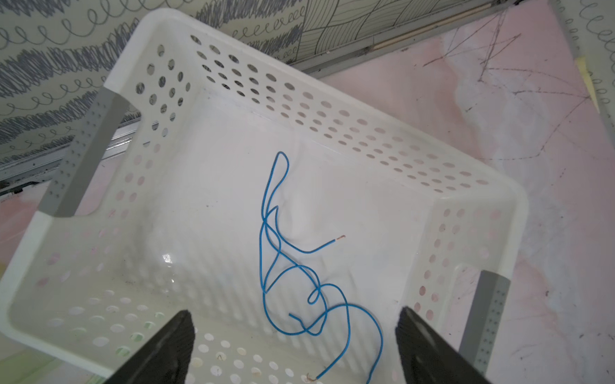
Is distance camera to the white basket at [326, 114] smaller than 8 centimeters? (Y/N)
N

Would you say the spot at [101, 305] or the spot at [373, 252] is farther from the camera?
The spot at [373, 252] is further.

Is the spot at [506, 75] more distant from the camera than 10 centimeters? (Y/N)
Y

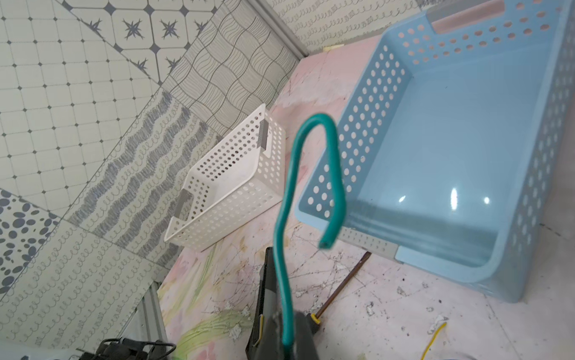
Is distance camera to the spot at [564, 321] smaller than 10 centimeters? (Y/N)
N

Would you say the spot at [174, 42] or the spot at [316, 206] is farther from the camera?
The spot at [174, 42] is further.

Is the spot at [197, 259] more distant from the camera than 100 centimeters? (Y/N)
N

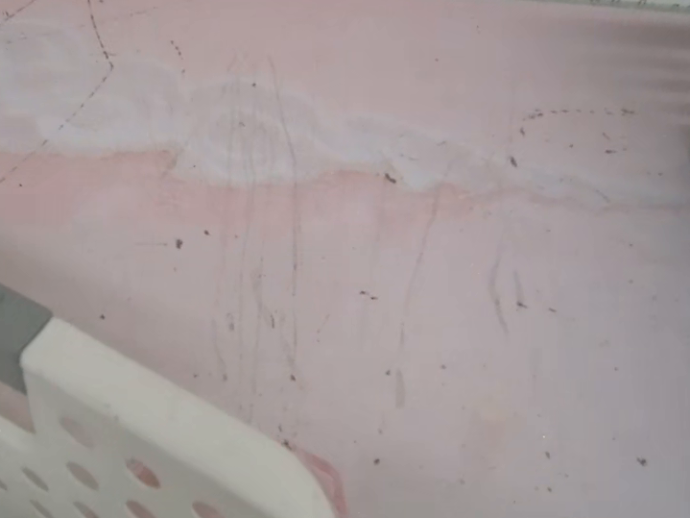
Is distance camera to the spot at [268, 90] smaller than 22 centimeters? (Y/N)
N

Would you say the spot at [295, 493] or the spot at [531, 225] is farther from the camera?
The spot at [531, 225] is further.

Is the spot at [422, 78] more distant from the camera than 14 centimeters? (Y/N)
Y

